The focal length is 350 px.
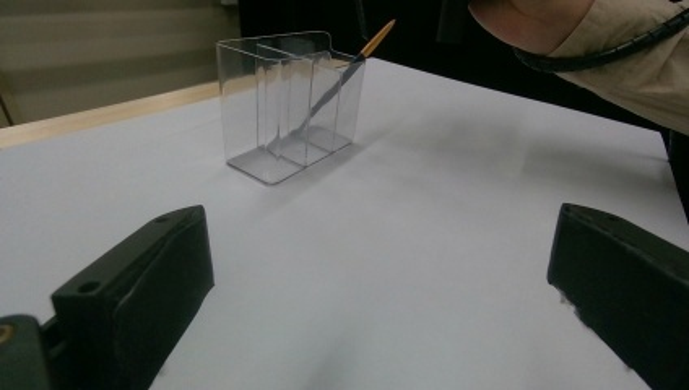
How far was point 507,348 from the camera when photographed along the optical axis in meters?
0.188

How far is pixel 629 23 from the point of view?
284mm

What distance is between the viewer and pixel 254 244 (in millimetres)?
231

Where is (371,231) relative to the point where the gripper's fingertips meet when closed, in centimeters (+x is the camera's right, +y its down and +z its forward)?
(1.0, 1.9, 14.3)

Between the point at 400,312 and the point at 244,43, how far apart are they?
229 mm

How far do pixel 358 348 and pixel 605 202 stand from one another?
0.972 feet

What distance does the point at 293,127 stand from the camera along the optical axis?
0.282 metres

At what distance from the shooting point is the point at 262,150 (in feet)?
0.923

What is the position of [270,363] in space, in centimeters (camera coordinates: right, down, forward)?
(-3.5, 7.9, 16.6)

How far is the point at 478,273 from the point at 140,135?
1.053 feet

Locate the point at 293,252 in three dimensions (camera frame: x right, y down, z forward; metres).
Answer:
(-0.033, 0.037, 0.229)

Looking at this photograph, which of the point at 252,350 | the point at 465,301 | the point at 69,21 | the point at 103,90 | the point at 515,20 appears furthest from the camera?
the point at 103,90

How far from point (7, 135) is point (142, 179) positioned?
185mm

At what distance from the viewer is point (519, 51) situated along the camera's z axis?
0.328 metres

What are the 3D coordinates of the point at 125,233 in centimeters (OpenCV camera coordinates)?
(-14.1, 2.4, 22.6)

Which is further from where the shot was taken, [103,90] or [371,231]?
[103,90]

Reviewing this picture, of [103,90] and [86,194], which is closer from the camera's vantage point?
[86,194]

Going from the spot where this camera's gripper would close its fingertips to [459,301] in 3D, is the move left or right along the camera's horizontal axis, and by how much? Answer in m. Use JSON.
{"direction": "right", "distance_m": 0.059}

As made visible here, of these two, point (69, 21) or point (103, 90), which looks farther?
point (103, 90)

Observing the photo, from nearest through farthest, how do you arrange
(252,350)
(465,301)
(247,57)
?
(252,350) → (465,301) → (247,57)

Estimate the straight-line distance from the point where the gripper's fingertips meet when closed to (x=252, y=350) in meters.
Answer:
0.104

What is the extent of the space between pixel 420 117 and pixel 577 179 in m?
0.194

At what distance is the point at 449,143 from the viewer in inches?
15.91

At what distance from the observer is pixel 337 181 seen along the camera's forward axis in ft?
1.014

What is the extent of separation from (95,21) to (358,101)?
4.491 feet

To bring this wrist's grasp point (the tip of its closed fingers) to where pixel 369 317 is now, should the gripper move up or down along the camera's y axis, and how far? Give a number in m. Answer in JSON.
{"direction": "down", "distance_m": 0.060}

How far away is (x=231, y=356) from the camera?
0.544ft
